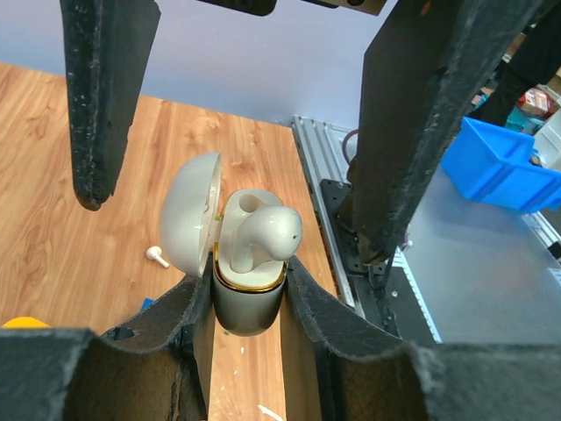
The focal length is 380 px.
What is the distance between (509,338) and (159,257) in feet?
1.682

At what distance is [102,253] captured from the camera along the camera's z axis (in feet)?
1.396

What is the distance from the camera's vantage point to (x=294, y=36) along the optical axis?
709 mm

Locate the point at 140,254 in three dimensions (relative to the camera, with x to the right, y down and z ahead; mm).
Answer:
(-169, 53, 444)

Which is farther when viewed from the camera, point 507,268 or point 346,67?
point 346,67

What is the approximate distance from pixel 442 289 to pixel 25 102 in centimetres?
70.6

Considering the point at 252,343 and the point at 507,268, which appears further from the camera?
the point at 507,268

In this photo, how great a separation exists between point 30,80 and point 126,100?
26.05 inches

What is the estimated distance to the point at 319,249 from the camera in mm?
563

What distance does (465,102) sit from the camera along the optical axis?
8.4 cm

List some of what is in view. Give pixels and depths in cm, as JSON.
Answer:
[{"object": "open charging case", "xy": [249, 309], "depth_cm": 10.7}]

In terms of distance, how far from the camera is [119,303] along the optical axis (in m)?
0.392

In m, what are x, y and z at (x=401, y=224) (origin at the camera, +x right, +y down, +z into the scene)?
(0.028, 0.003, 0.092)

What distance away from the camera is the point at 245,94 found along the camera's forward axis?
77.4 centimetres

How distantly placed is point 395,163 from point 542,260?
83.2cm

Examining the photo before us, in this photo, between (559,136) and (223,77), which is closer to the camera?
(223,77)

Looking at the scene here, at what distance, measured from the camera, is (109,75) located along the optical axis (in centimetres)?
7.4

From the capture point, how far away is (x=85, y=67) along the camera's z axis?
7.1cm
